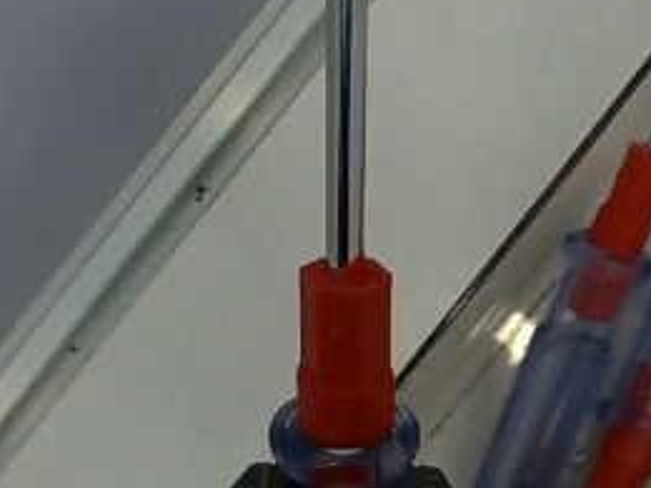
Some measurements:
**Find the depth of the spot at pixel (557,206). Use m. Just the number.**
0.245

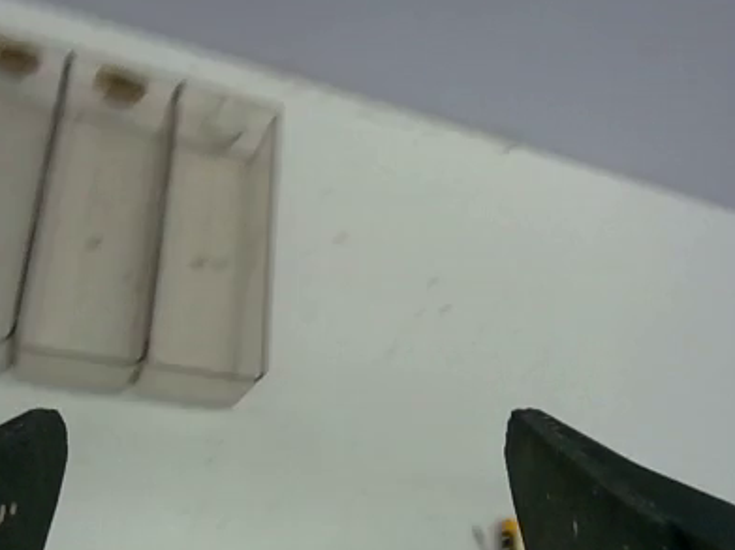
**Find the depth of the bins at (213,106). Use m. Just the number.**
0.560

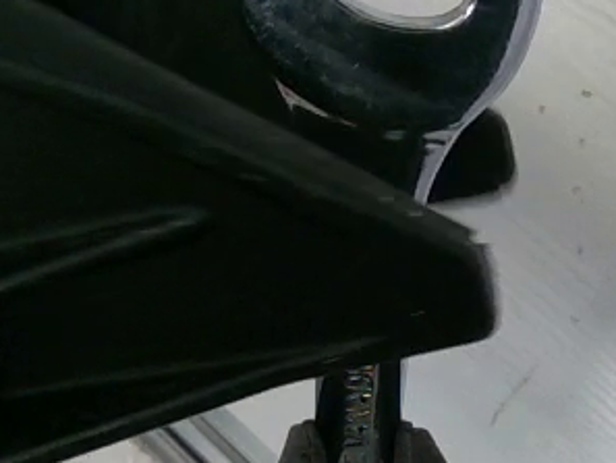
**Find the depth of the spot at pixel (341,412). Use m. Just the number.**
0.136

